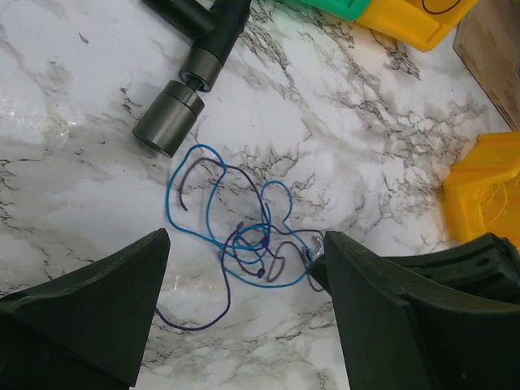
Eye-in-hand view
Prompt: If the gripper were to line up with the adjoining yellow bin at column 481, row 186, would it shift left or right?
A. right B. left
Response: A. right

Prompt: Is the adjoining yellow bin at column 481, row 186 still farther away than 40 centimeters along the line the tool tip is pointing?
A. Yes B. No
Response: B. No

